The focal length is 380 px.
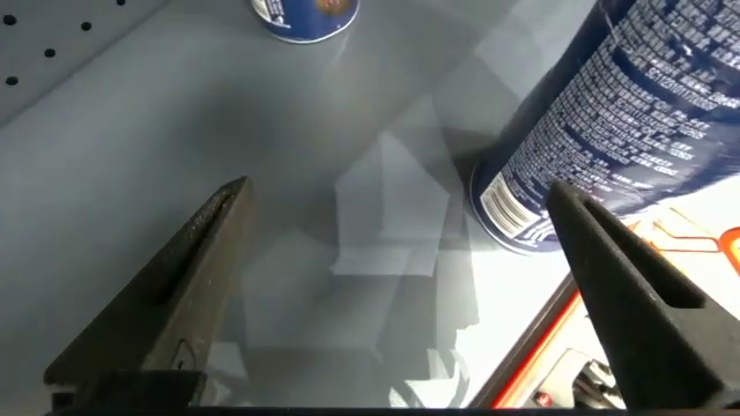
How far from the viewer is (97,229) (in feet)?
0.677

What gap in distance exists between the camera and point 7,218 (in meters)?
0.209

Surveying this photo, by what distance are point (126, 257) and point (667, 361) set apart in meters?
0.233

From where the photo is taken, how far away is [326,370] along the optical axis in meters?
0.185

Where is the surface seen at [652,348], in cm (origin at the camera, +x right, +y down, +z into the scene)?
(5.9, 2.8, 8.0)

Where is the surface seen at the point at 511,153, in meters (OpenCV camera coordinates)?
(0.067, -0.030, 0.182)

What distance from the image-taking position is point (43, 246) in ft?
0.671

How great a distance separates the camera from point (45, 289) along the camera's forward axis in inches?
7.88

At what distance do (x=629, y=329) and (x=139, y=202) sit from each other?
229mm

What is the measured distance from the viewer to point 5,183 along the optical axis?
212 millimetres

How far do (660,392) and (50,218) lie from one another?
10.74 inches

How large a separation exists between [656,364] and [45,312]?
0.261 meters

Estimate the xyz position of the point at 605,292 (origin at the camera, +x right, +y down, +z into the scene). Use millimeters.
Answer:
(60, 20, 97)

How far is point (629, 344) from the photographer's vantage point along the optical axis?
0.283 feet

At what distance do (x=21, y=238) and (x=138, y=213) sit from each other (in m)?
0.065

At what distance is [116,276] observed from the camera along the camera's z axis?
20.3 cm

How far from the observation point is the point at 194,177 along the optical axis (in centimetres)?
21.5
